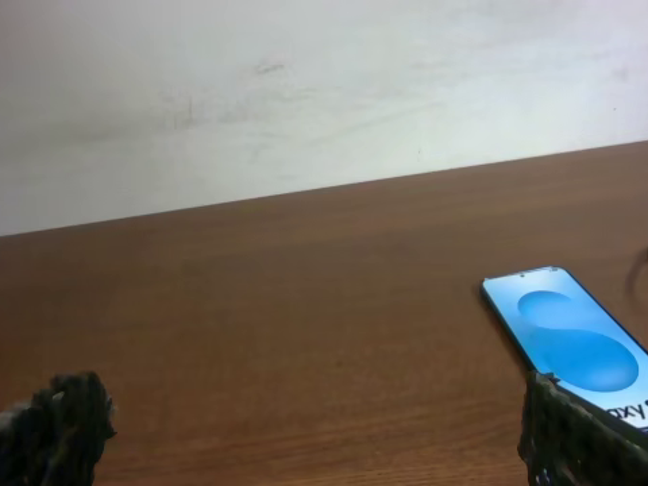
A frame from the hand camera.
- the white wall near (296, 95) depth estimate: 56 cm
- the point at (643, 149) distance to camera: 59 cm
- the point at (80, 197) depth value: 62 cm
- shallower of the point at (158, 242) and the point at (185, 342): The point at (185, 342)
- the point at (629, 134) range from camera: 61 cm
